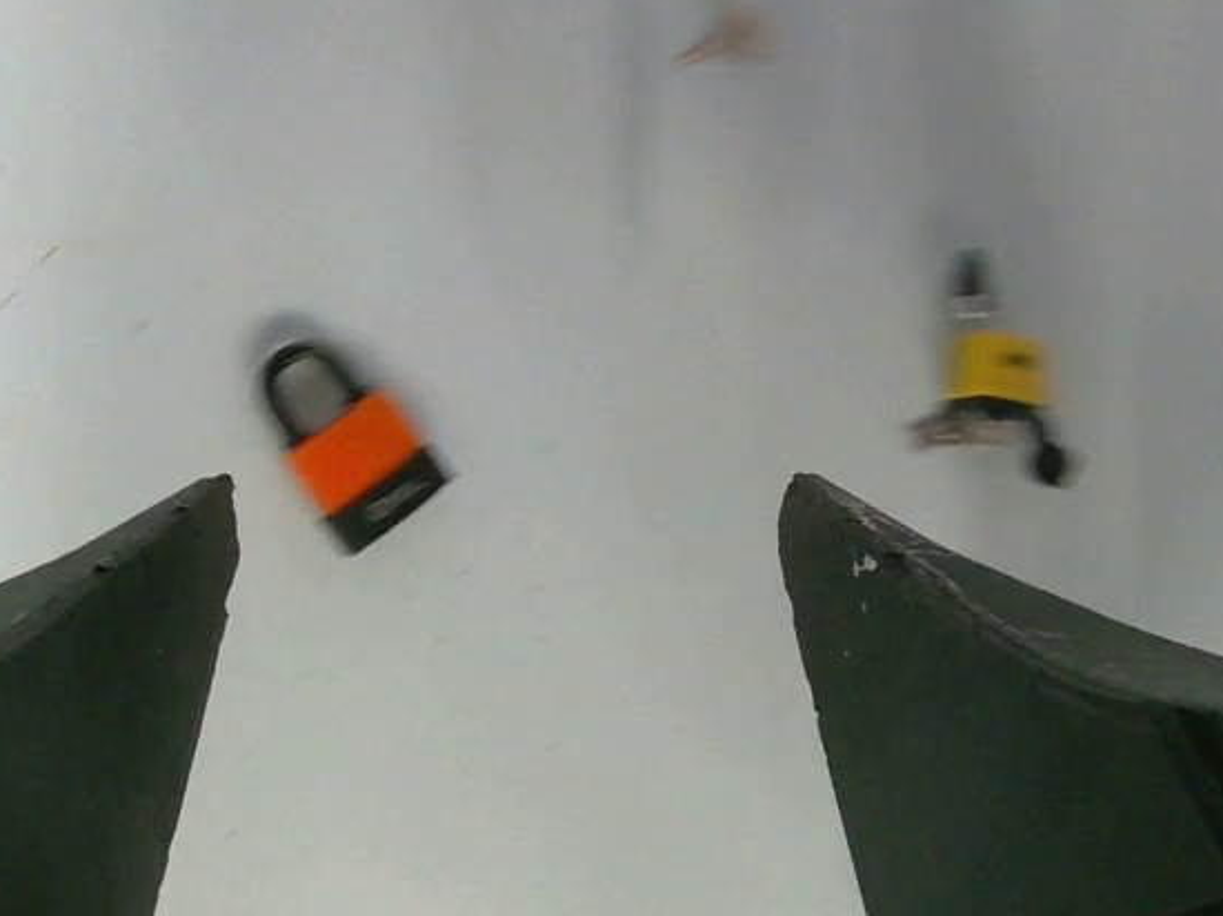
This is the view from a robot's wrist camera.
Width across the orange padlock, please. Report lengths in centimetres. Round it.
4
longest dimension the orange padlock
Report lengths in centimetres. Round it.
7
How far away does the orange padlock sit from the point where this was shot, in centimetres? Round it.
33
